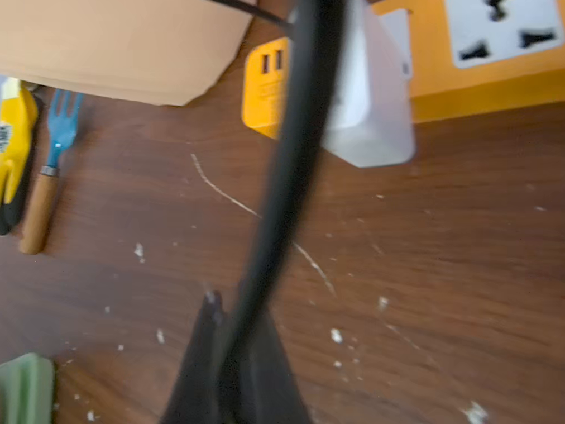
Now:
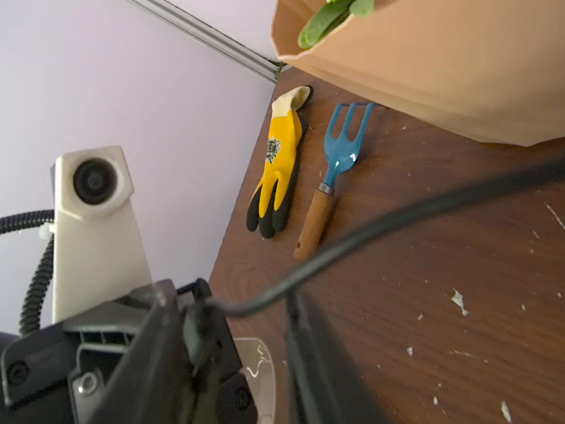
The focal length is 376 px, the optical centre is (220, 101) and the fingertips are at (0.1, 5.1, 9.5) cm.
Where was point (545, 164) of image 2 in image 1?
[198, 118]
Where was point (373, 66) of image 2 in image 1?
out of view
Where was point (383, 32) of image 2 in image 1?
out of view
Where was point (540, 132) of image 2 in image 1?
[182, 93]
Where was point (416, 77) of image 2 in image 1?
[23, 53]
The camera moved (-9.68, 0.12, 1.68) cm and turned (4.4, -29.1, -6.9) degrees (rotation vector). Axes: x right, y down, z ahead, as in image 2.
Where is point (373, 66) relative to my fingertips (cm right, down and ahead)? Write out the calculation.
In image 1: out of view, so can't triangulate
Depth by eye ≈ 22.1 cm
Right of the camera ≈ 8.9 cm
Down from the camera ≈ -1.9 cm
Offset = (right, down, depth) - fingertips = (8.9, -1.9, 22.1) - (0.1, 5.1, 9.5) = (8.8, -7.0, 12.6) cm
Is that point where the fingertips would close? no
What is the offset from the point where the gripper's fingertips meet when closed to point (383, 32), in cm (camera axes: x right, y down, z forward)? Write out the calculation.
In image 1: out of view, so can't triangulate
Depth by eye ≈ 19.6 cm
Right of the camera ≈ 8.4 cm
Down from the camera ≈ -3.4 cm
Offset = (right, down, depth) - fingertips = (8.4, -3.4, 19.6) - (0.1, 5.1, 9.5) = (8.3, -8.5, 10.1) cm
Is that point where the fingertips would close? no
